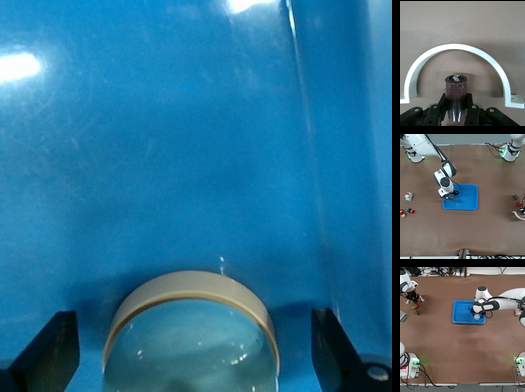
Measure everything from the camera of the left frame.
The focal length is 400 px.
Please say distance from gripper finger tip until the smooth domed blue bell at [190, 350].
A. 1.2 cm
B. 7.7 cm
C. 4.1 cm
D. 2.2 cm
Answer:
C
